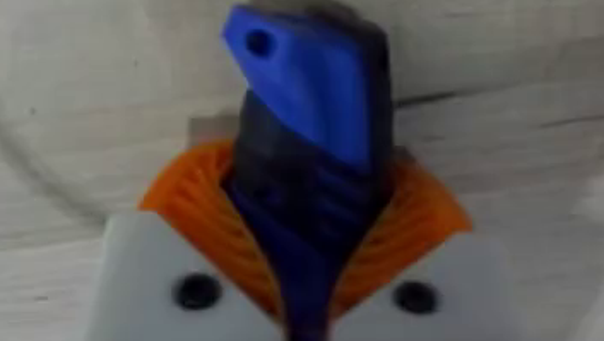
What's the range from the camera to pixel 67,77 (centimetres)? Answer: That's 18.9 cm.
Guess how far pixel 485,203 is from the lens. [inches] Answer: Around 8.2 in.
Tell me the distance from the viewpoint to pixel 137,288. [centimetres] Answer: Roughly 14.5 cm from the viewpoint.
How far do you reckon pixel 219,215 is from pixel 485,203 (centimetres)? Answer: Roughly 9.2 cm.
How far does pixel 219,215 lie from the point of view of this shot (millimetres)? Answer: Depth: 166 mm.
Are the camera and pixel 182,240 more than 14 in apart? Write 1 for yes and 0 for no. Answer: 0
